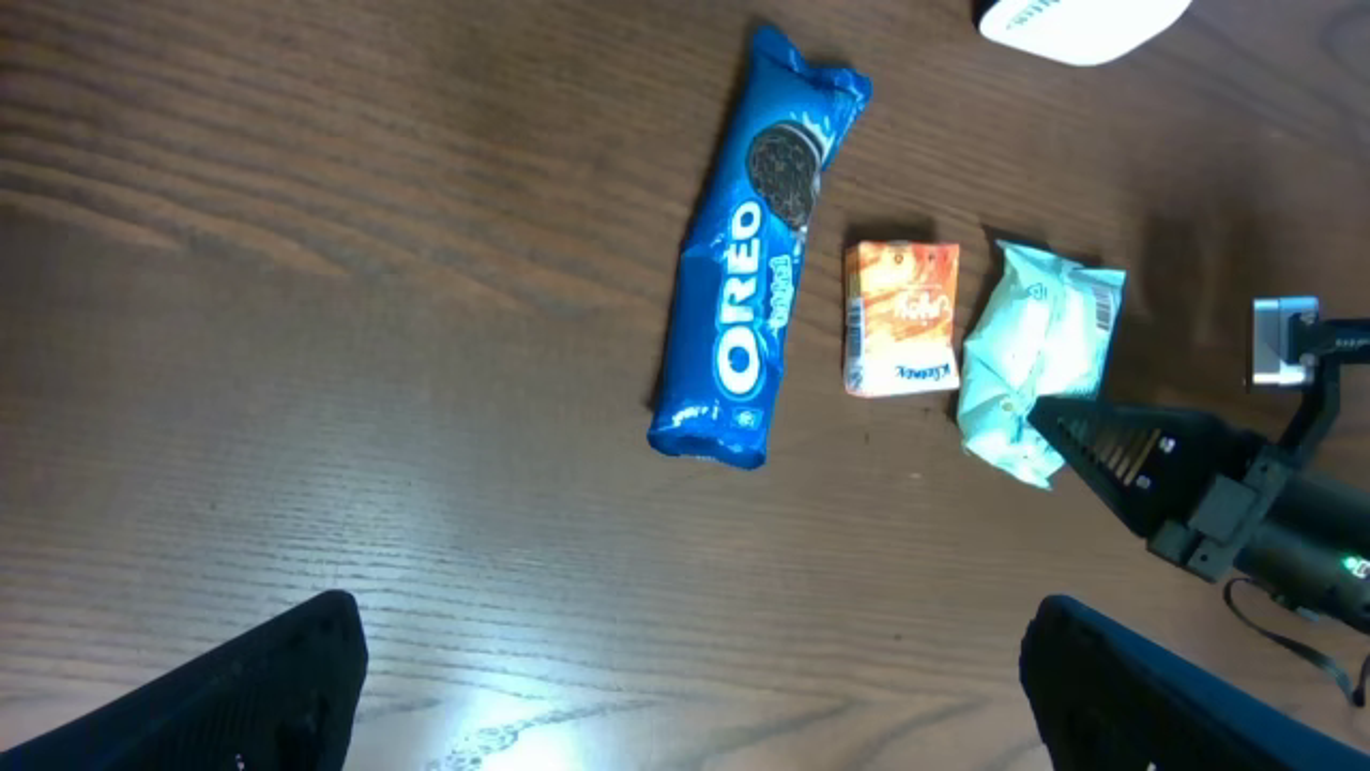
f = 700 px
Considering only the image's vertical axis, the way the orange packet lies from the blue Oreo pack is down.
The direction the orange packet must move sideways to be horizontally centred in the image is left.
